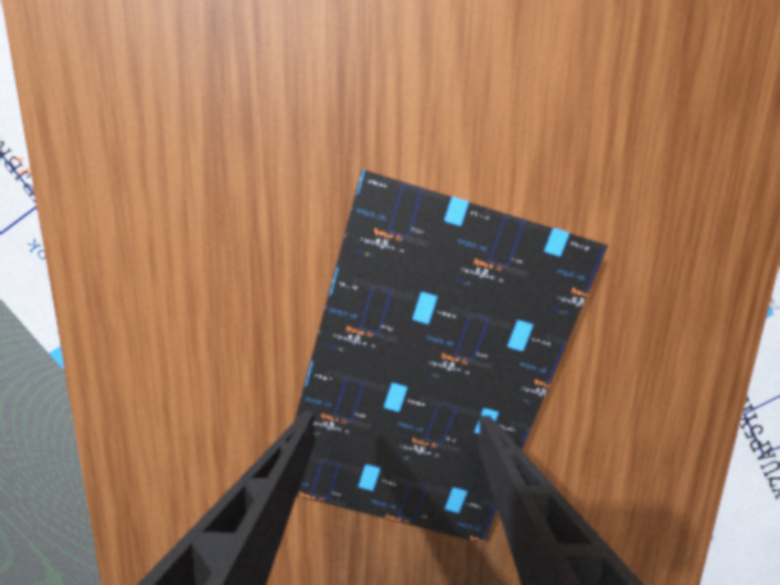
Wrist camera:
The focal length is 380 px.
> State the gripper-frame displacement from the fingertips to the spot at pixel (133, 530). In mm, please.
left by 166 / down by 107 / forward by 61
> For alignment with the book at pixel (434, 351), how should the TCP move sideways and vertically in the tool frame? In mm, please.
right by 20 / up by 17
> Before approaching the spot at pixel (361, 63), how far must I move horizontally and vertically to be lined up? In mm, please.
left by 17 / up by 158
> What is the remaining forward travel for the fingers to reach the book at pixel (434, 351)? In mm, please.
47
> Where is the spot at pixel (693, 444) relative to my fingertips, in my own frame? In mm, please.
right by 175 / down by 45 / forward by 66
